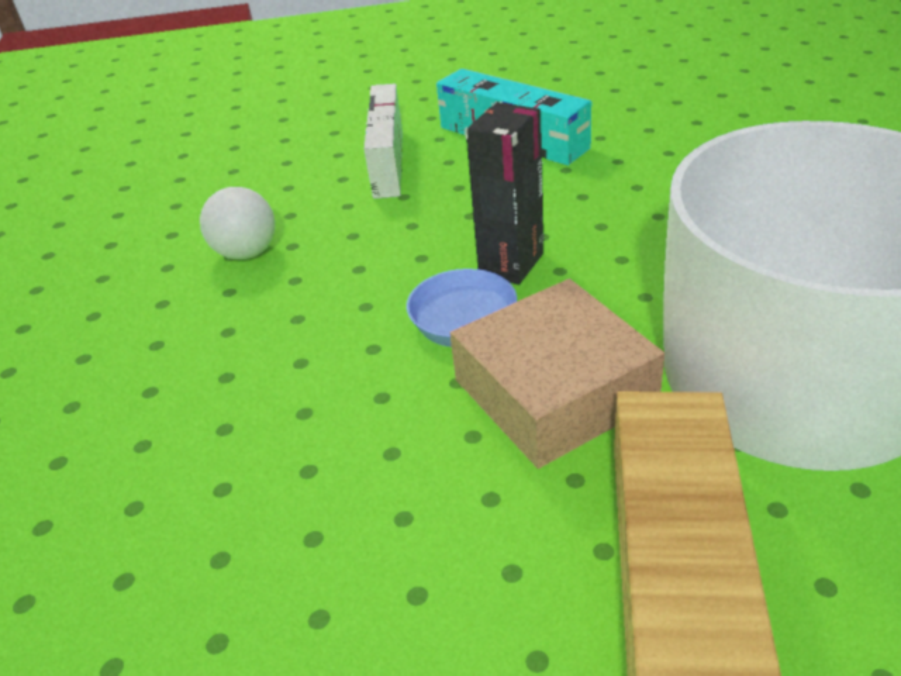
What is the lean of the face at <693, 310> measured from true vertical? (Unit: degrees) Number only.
2

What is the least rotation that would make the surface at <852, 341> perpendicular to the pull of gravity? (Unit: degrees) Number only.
89

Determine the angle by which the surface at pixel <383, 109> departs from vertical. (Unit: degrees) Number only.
90

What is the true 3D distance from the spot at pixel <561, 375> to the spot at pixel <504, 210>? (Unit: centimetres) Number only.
11.6

